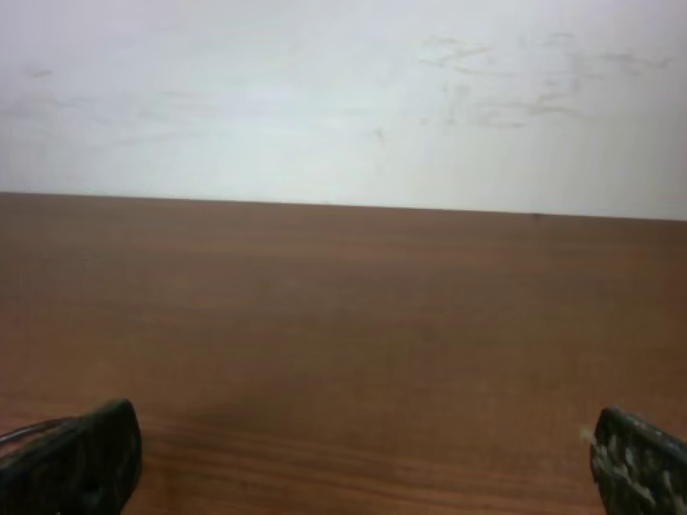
When the spot at (221, 138) and the spot at (548, 366) are compared by camera distance, the farther is the spot at (221, 138).
The range from the camera to the spot at (178, 169) is 0.664 m.
In this image, the depth of the spot at (274, 100) is roughly 0.592 m.
With the spot at (531, 419) set to zero depth, the spot at (576, 42) sits at 0.185 m.
The spot at (560, 115) appears at a camera distance of 0.531 m.
